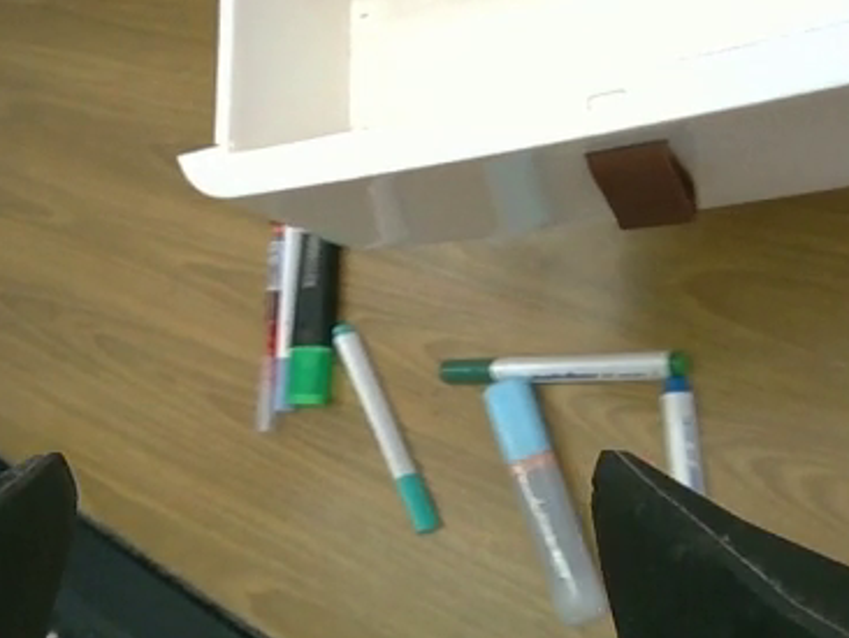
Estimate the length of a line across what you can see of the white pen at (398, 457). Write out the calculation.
Physical span ≈ 12.2 cm
Edges: (340, 326), (430, 530)
Span in pixels = √((430 − 340)² + (530 − 326)²) = 223 px
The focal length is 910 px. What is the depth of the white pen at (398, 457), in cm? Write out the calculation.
Distance from the camera = focal length × physical span / span in pixels = 910 × 12.2 / 223 = 49.8 cm
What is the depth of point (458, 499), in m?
0.464
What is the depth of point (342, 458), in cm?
50.6
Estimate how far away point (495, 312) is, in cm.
46.8
